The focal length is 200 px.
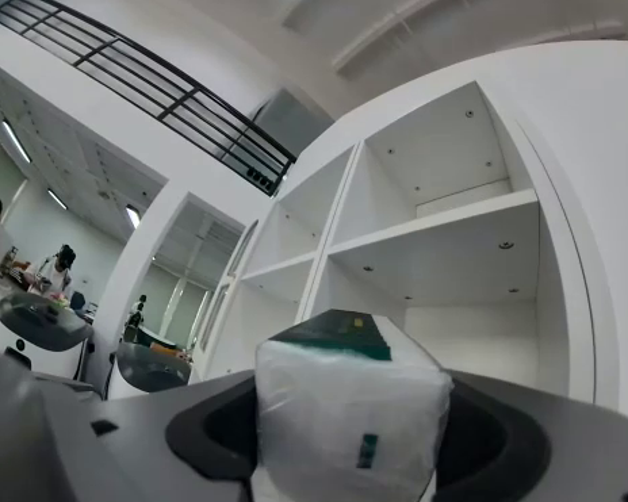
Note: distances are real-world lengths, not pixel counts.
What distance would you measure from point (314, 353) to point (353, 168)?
1.272ft

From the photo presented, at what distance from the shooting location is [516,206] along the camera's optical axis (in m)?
0.114

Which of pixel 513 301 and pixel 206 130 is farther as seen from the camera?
pixel 206 130

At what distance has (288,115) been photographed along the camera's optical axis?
3.160 metres

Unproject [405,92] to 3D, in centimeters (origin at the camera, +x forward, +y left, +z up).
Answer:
(117.7, -59.3, 114.0)

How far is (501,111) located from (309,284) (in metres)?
0.344

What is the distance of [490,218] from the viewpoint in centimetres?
13.5

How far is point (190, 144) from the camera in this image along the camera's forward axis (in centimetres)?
186.4

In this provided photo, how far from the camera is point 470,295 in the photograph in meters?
0.263

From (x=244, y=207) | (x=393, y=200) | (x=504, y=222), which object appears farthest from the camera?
(x=244, y=207)

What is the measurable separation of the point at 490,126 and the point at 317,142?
7.534ft

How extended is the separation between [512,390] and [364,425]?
0.052 metres

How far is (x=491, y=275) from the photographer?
0.199 meters

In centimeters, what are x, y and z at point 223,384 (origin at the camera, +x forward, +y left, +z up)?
(6.4, 3.5, -4.8)

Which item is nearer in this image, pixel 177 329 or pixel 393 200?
pixel 393 200

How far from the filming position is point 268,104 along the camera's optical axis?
298.8 centimetres

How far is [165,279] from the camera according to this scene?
511.7cm

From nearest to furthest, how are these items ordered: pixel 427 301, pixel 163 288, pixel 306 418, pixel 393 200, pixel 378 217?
1. pixel 306 418
2. pixel 427 301
3. pixel 378 217
4. pixel 393 200
5. pixel 163 288

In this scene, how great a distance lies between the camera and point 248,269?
64.4 centimetres

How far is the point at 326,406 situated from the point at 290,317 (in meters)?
0.665

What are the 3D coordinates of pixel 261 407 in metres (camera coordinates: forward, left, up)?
(0.062, 0.021, -0.056)

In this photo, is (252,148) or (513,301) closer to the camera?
(513,301)

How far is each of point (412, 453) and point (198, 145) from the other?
263.4 centimetres
